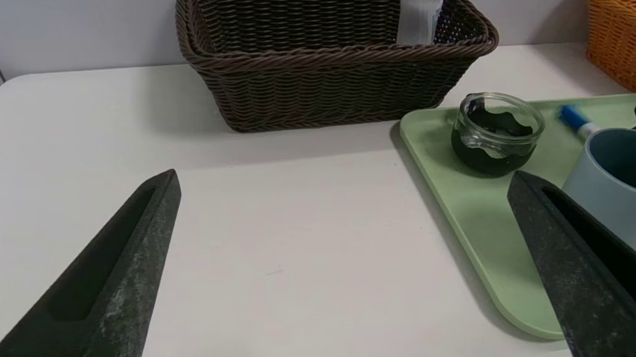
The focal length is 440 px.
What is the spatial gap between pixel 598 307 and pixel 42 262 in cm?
35.7

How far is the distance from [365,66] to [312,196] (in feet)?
0.403

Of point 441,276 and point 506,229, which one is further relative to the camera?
point 506,229

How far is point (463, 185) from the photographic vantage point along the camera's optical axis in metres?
0.400

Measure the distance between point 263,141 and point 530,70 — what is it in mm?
373

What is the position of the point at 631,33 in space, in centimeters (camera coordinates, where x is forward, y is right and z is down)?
(52.3, 36.2, -16.8)

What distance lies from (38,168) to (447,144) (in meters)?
0.389

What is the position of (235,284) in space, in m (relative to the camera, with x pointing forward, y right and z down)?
(0.316, -0.060, 0.077)

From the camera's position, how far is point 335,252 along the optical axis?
0.341 meters

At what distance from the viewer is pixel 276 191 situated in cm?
38.9

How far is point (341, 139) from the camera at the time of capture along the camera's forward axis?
448 mm

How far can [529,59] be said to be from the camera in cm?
60.5

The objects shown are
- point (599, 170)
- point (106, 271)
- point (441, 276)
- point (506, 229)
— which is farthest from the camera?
point (506, 229)

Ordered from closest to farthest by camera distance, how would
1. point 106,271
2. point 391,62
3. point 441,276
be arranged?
point 106,271 → point 441,276 → point 391,62

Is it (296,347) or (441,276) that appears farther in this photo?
(441,276)

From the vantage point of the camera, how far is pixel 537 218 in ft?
0.353

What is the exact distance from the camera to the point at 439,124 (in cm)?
46.6

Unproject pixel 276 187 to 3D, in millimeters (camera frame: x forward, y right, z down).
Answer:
(392, -37, 8)

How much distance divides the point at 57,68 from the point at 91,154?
0.583ft

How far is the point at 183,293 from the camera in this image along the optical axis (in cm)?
30.8

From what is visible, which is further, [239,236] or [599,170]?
[239,236]

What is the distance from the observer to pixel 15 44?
0.492m

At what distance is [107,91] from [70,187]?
156 mm
